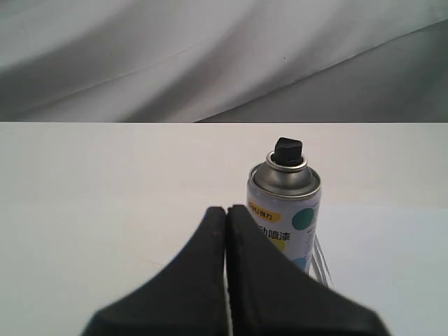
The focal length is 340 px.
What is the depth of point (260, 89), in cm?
92.5
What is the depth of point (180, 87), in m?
0.895
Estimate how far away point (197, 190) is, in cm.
48.6
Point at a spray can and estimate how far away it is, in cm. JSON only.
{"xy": [283, 187], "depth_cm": 26.1}
